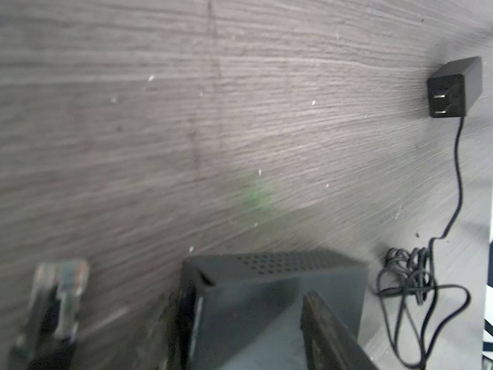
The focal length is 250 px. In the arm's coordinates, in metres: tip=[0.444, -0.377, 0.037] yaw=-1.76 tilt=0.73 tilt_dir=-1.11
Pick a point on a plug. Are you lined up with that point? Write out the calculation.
Plug: at (455, 83)
Where the gripper would land if it went straight down: (211, 288)
Offset right in the image ≈ 0.224 m
Offset up in the image ≈ 0.110 m
Image right, in the arm's axes = (cos(yaw), sin(yaw)) = (cos(-1.76), sin(-1.76)) = (-0.188, -0.982)
Image up, in the arm's axes = (-sin(yaw), cos(yaw)) = (0.982, -0.188)
Move = offset right * image right + offset up * image up = 0.224 * (-0.188, -0.982) + 0.110 * (0.982, -0.188) = (0.066, -0.241) m
Target = tip + move = (0.444, -0.377) + (0.066, -0.241) = (0.510, -0.618) m
Distance to move = sqrt(0.066^2 + (-0.241)^2) = 0.250 m
Lined up (within 0.02 m)? 0.250 >= 0.02, so no
